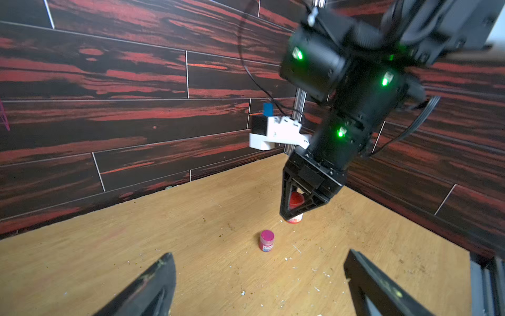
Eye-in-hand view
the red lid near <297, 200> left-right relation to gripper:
Right
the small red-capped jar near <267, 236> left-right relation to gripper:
Right
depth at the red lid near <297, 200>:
0.244 meters
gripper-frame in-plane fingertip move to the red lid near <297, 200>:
0.053 meters to the right and 0.068 meters down
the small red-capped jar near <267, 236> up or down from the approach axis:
Down
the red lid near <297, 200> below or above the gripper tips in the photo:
Above
